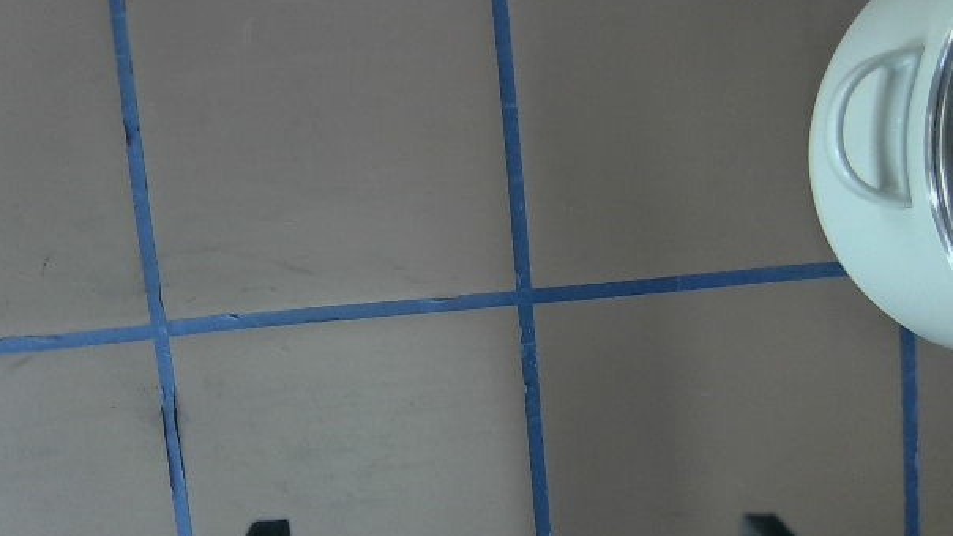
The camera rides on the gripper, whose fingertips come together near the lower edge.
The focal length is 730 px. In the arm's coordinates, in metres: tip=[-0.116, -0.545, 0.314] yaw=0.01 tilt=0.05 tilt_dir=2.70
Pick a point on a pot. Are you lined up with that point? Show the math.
Pot: at (881, 134)
Going straight down, the gripper lands at: (494, 320)
Offset right in the picture ≈ 0.182 m
Offset up in the picture ≈ 0.105 m
Picture right, in the arm's axes = (cos(yaw), sin(yaw)) = (cos(0.01), sin(0.01)) = (1.000, 0.010)
Picture up, in the arm's axes = (-sin(yaw), cos(yaw)) = (-0.010, 1.000)
Move = offset right × picture right + offset up × picture up = 0.182 × (1.000, 0.010) + 0.105 × (-0.010, 1.000) = (0.181, 0.107) m
Target = tip + move = (-0.116, -0.545) + (0.181, 0.107) = (0.065, -0.438) m
Distance to move = √(0.181² + 0.107²) = 0.210 m
Lined up (within 0.02 m)? 0.210 ≥ 0.02, so no
